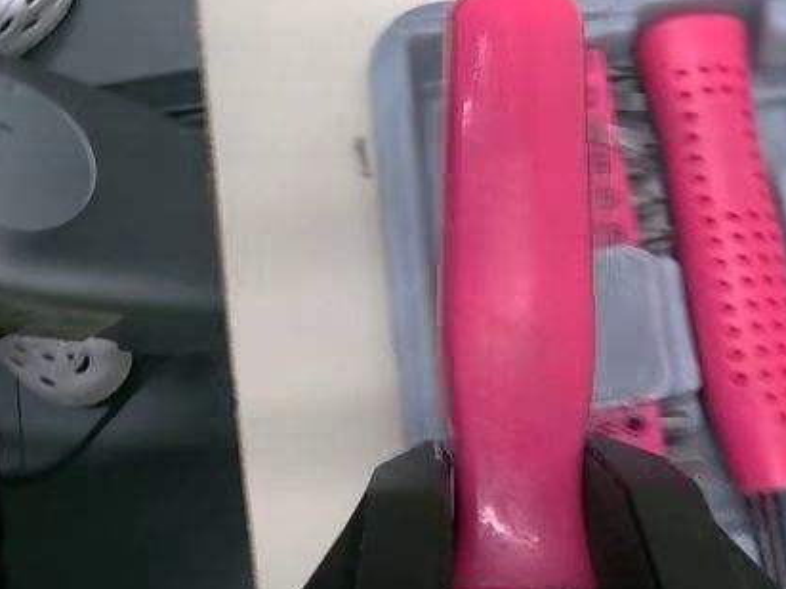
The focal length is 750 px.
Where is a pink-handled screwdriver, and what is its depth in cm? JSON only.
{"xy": [517, 271], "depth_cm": 9.2}
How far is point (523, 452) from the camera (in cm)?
8.9
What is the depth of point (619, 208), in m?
0.150
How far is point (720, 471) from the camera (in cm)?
14.9
